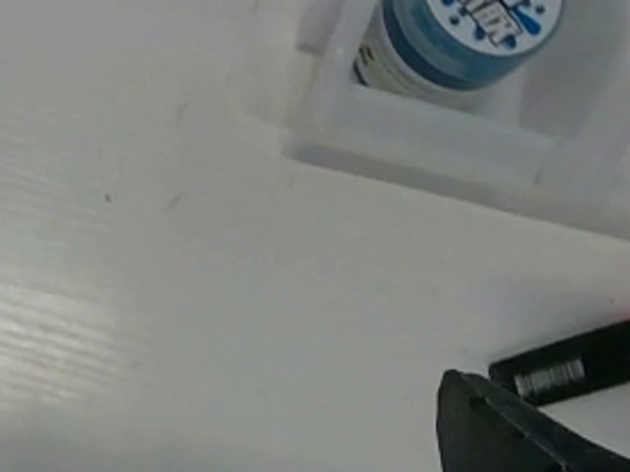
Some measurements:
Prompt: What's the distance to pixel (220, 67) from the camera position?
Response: I'd estimate 389 mm.

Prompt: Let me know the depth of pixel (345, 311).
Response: The camera is 386 mm from pixel (345, 311).

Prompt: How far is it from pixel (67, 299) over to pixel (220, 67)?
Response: Approximately 120 mm.

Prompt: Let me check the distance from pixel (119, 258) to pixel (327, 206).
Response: Around 93 mm.

